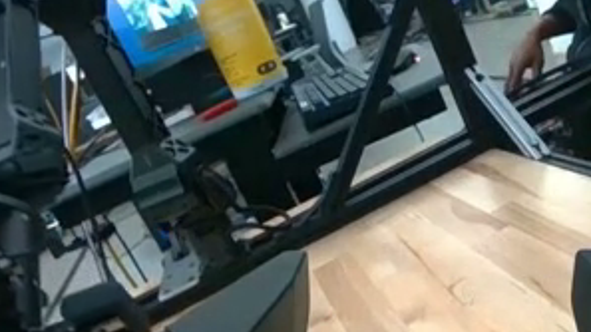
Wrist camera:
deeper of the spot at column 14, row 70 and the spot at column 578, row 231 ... the spot at column 14, row 70
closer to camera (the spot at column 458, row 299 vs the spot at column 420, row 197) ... the spot at column 458, row 299
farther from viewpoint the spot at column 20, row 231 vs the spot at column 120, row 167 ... the spot at column 120, row 167
